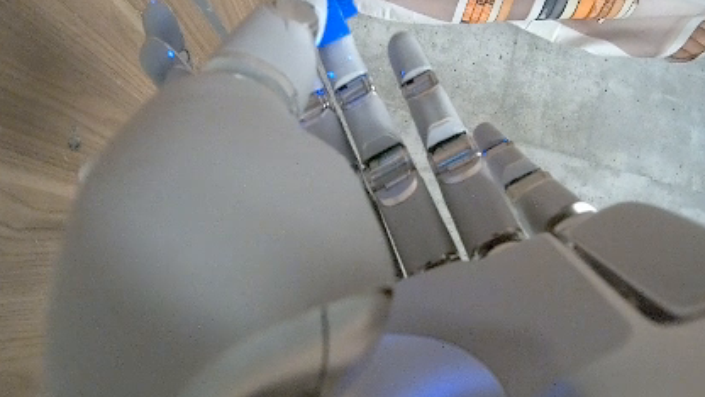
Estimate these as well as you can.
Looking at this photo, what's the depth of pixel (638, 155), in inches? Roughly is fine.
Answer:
The distance between the lens and pixel (638, 155) is 32 in.
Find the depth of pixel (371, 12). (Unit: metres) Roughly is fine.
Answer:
Pixel (371, 12) appears at a camera distance of 0.80 m.
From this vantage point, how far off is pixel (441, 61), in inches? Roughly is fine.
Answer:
Seen from the camera, pixel (441, 61) lies at a depth of 35 in.
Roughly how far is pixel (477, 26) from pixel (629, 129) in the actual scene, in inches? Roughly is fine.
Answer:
Pixel (477, 26) and pixel (629, 129) sit about 17 in from each other.
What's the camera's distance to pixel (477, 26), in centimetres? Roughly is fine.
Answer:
Pixel (477, 26) is at a depth of 90 cm.
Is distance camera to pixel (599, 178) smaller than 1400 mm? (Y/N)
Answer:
Y
